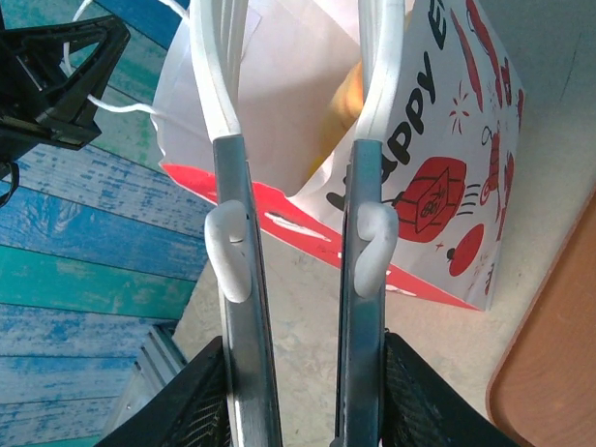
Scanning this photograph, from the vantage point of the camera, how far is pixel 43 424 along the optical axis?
0.604m

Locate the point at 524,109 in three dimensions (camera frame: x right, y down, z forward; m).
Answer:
(0.210, -0.105, 0.347)

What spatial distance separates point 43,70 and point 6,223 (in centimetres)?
30.6

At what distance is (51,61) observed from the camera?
27.0cm

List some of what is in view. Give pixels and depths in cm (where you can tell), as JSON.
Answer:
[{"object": "bread", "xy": [350, 91]}, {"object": "bag", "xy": [455, 139], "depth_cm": 22.8}]

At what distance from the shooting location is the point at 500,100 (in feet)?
0.949

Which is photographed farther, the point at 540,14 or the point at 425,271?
the point at 540,14

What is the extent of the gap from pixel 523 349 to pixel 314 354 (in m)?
0.213

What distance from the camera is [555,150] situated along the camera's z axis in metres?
0.320

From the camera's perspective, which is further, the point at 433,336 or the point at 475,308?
the point at 433,336

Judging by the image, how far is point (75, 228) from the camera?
529mm

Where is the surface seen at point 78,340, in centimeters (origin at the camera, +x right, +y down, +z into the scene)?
(-34.5, 18.3, 59.2)

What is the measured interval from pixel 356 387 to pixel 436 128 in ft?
0.561

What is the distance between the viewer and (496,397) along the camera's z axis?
29.6 centimetres

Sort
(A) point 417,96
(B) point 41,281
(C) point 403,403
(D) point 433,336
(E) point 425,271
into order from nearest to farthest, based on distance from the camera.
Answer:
(C) point 403,403
(A) point 417,96
(E) point 425,271
(D) point 433,336
(B) point 41,281

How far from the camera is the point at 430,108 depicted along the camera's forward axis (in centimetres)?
20.5

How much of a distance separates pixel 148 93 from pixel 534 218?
1.617 ft

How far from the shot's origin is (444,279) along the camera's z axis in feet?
0.828
